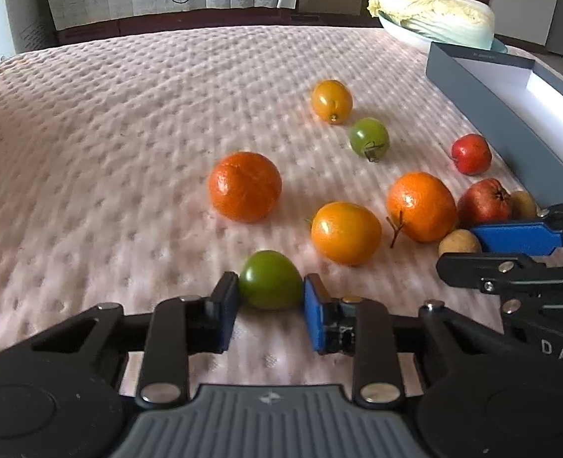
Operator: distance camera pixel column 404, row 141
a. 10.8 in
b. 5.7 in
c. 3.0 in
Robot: a
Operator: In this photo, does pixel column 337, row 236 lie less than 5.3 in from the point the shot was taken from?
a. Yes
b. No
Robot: b
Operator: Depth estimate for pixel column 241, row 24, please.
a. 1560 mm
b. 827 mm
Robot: a
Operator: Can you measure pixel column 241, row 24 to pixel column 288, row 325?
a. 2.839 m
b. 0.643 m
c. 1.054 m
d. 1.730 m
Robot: d
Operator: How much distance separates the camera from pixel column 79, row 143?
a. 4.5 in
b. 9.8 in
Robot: b
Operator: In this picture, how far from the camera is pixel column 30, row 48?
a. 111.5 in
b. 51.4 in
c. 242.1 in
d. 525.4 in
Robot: b
